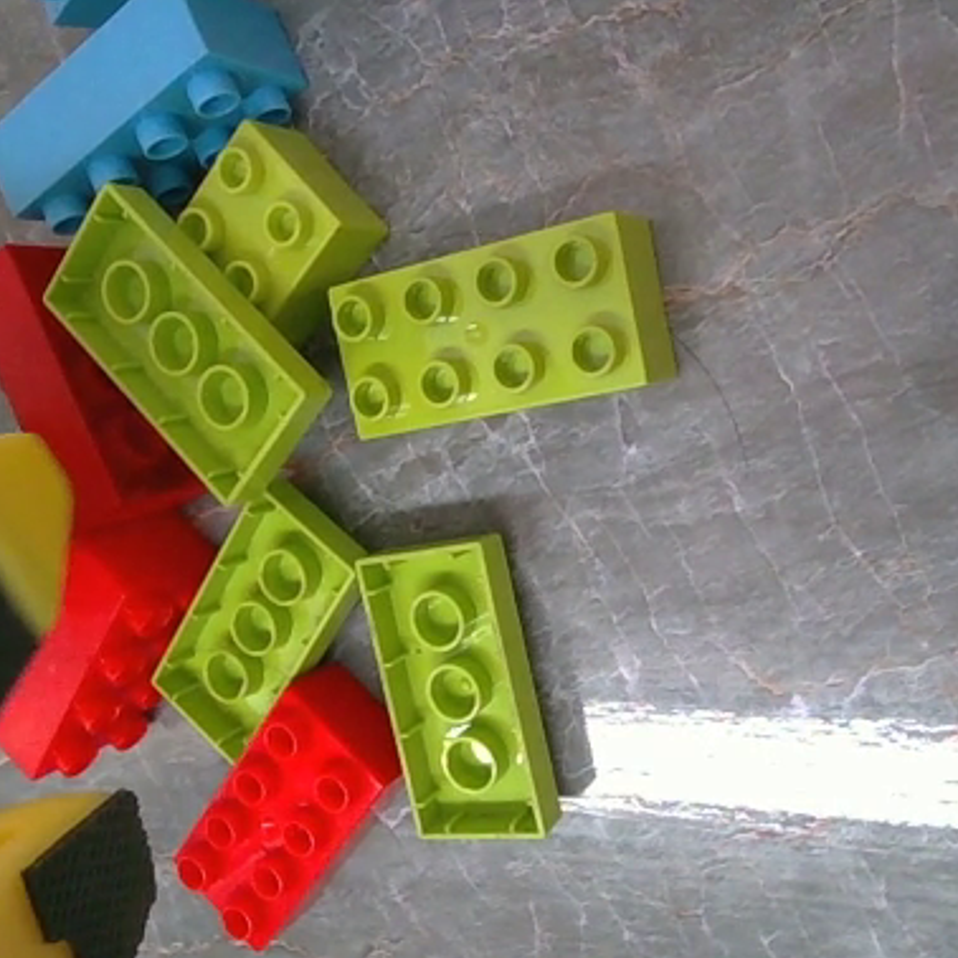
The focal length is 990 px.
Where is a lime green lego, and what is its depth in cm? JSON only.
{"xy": [536, 320], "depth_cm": 18.3}
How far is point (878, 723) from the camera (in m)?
0.189
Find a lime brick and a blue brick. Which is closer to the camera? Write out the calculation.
Lime brick: at (439, 601), depth ≈ 21.3 cm
Blue brick: at (193, 57), depth ≈ 18.8 cm
Comparison: 18.8 < 21.3
Closer: blue brick
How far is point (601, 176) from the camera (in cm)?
19.4
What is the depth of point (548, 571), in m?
0.211
